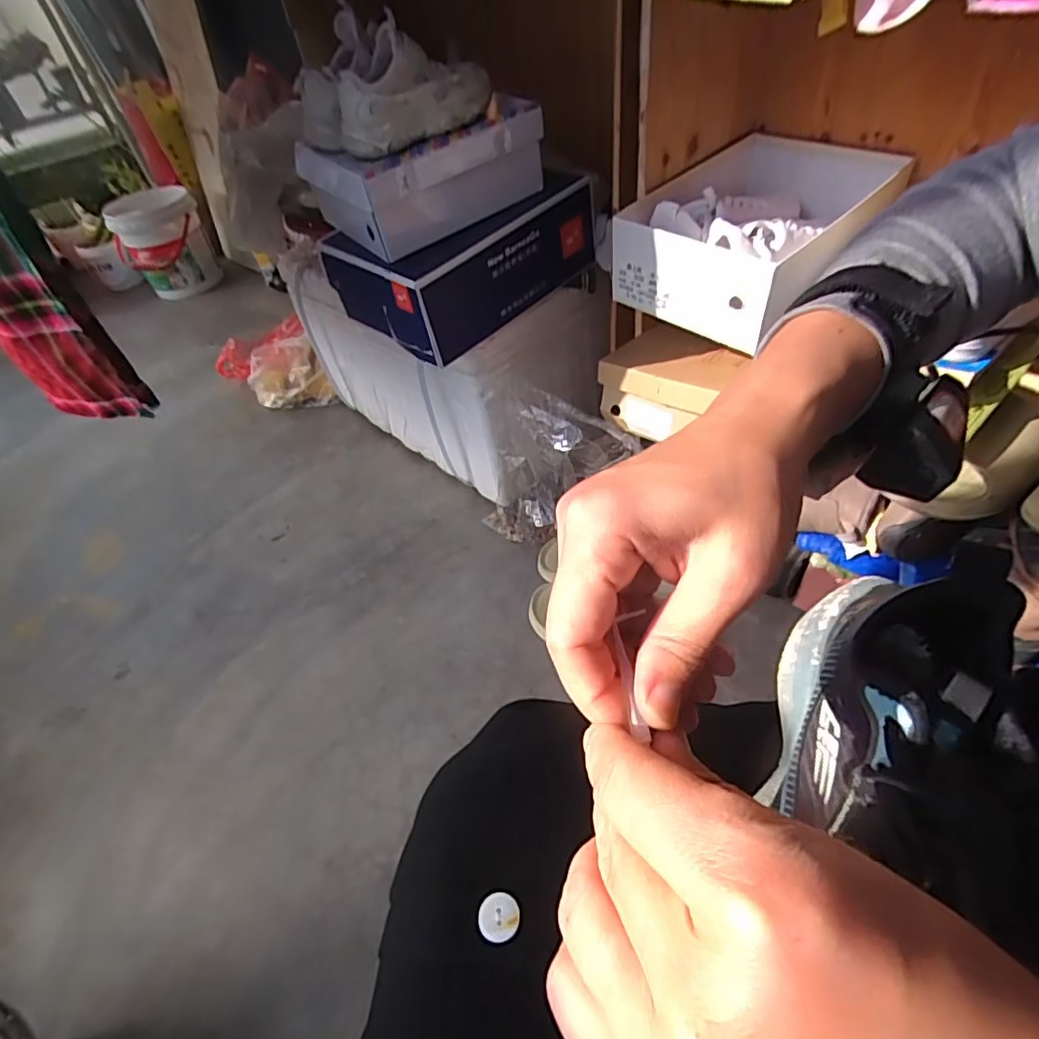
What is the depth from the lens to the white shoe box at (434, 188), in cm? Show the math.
Edges: (300, 178), (542, 121)
Actual span parallel to the image plane: about 32.8 cm
Apparent span = sqrt((542 - 300)^2 + (178 - 121)^2) = 249 px
Focal length: about 560 px
Distance from the camera = focal length * actual span / apparent span = 560 * 32.8 / 249 = 73.8 cm
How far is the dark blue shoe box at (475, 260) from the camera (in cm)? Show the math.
Edges: (328, 283), (592, 204)
Actual span parallel to the image plane: about 39.9 cm
Apparent span = sqrt((592 - 328)^2 + (283 - 204)^2) = 276 px
Distance from the camera = focal length * actual span / apparent span = 560 * 39.9 / 276 = 81.0 cm
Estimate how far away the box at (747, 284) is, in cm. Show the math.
Edges: (614, 299), (913, 160)
Actual span parallel to the image plane: about 40.7 cm
Apparent span = sqrt((913 - 614)^2 + (299 - 160)^2) = 330 px
Distance from the camera = focal length * actual span / apparent span = 560 * 40.7 / 330 = 69.1 cm
